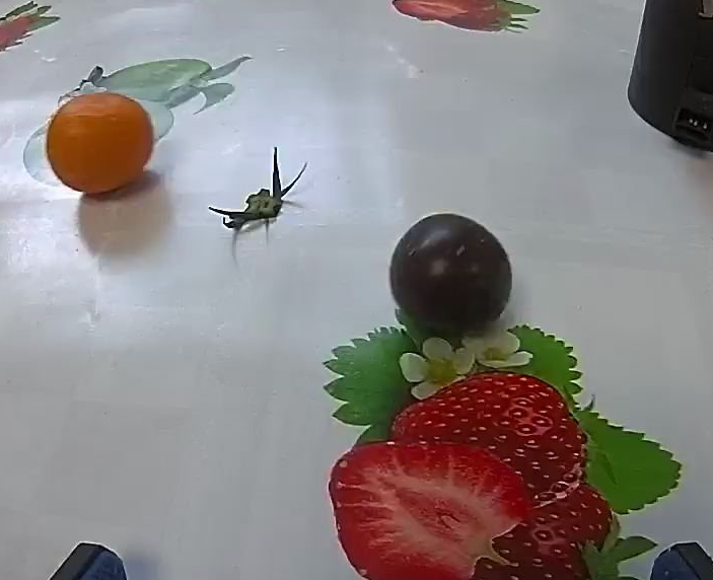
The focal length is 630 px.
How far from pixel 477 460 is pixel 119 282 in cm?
10.4

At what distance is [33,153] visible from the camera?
0.693ft

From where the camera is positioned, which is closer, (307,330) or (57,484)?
(57,484)

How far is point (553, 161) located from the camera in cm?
19.5

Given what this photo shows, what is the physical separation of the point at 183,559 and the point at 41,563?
0.105 ft

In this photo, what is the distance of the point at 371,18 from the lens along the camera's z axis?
0.28 metres

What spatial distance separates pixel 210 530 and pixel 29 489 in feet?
0.15

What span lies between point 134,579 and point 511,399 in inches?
3.47

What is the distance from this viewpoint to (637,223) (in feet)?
0.57

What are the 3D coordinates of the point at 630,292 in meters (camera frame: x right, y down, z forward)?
(0.072, -0.001, 0.155)

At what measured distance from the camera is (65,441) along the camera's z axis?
5.05 inches

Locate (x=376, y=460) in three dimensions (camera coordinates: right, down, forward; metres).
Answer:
(0.004, 0.035, 0.124)

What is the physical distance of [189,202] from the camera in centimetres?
18.3

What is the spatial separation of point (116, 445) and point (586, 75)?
223mm

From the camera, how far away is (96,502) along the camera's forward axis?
11.8 cm

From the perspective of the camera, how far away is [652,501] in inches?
4.48

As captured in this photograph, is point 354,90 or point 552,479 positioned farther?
point 354,90

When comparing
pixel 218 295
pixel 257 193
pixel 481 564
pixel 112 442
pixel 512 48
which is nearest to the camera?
pixel 481 564

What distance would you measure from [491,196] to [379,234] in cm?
3.8

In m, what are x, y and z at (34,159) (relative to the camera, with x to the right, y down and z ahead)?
(-0.119, -0.052, 0.208)

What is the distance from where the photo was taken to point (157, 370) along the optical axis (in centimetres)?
14.1

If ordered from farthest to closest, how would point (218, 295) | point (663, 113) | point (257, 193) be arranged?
1. point (663, 113)
2. point (257, 193)
3. point (218, 295)

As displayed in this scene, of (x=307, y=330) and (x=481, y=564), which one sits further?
(x=307, y=330)
